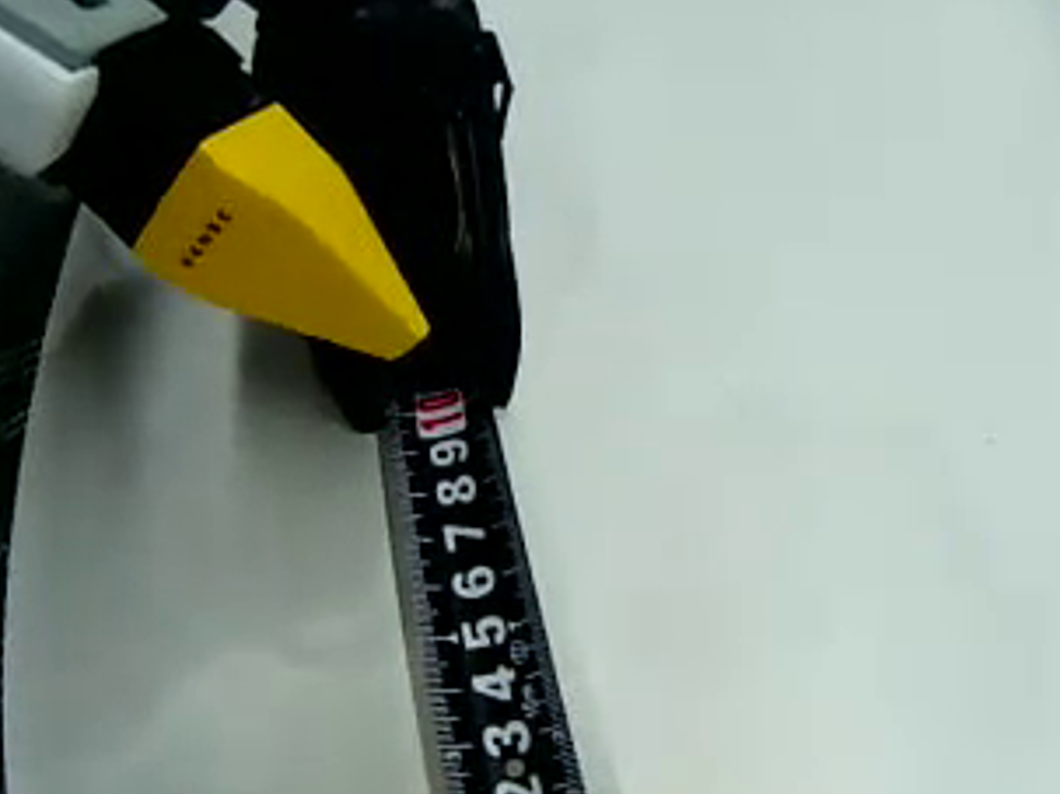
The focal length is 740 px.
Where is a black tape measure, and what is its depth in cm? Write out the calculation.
Position in the image: (498, 736)
Edges: (414, 673), (546, 640)
Size in pixels = √((546 - 414)² + (673 - 640)²) = 136 px
Real size ≈ 2.4 cm
Distance = focal length × real size / size in pixels = 740 × 2.4 / 136 = 13.1 cm
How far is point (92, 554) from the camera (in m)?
0.16
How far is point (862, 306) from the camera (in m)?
0.18
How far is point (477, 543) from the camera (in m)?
0.14
